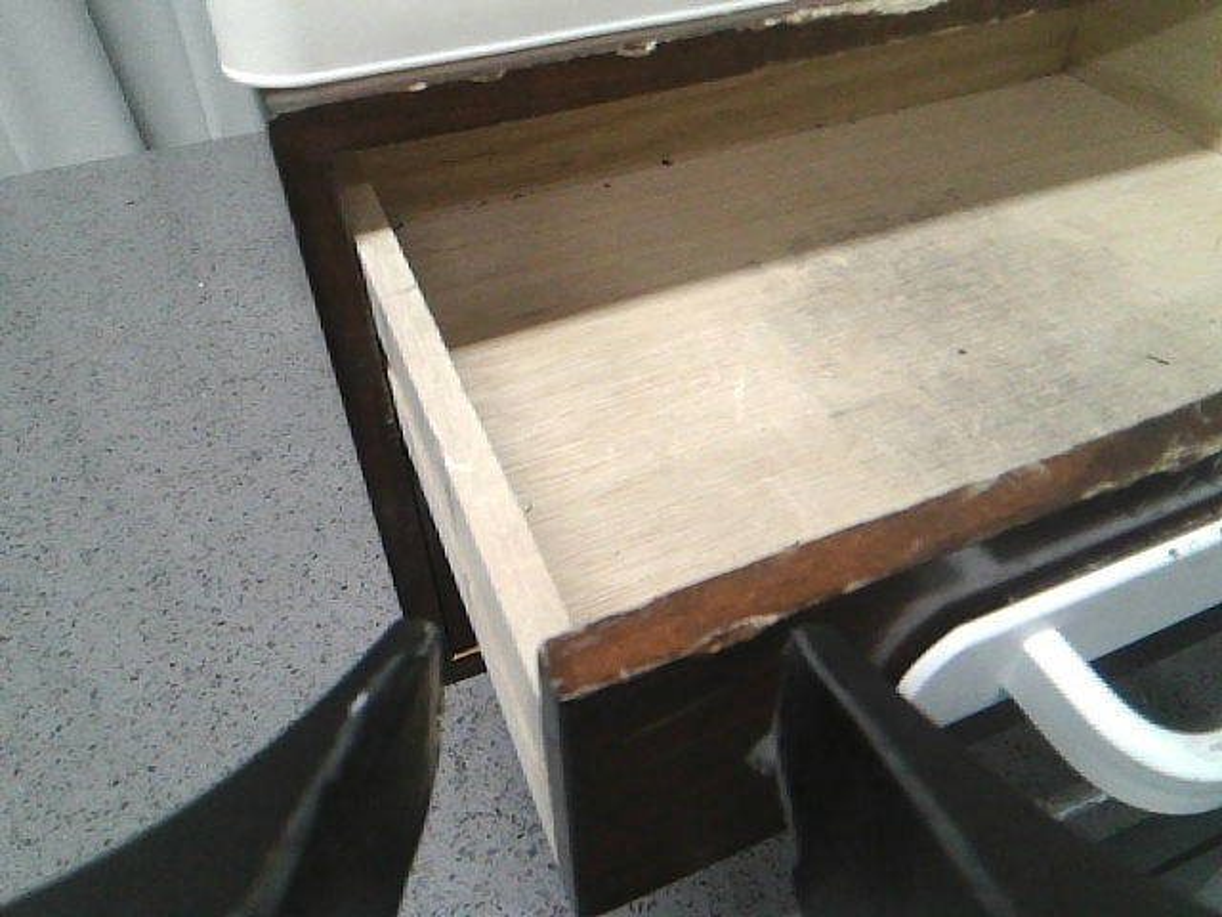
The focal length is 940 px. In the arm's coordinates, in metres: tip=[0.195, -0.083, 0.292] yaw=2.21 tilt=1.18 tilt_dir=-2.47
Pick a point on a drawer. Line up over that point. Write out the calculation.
Drawer: pixel (749, 342)
Where the gripper would land: (609, 687)
Gap right in the image ≈ 0.036 m
Gap up in the image ≈ 0.151 m
Image right, in the arm's axes = (cos(yaw), sin(yaw)) = (cos(2.21), sin(2.21)) = (-0.597, 0.803)
Image up, in the arm's axes = (-sin(yaw), cos(yaw)) = (-0.803, -0.597)
Move = gap right × image right + gap up × image up = 0.036 × (-0.597, 0.803) + 0.151 × (-0.803, -0.597) = (-0.143, -0.061) m
New position = tip + move = (0.195, -0.083) + (-0.143, -0.061) = (0.052, -0.144) m
Distance to move = √((-0.143)² + (-0.061)²) = 0.155 m
Lined up before moving (within 0.02 m)? 0.155 ≥ 0.02, so no
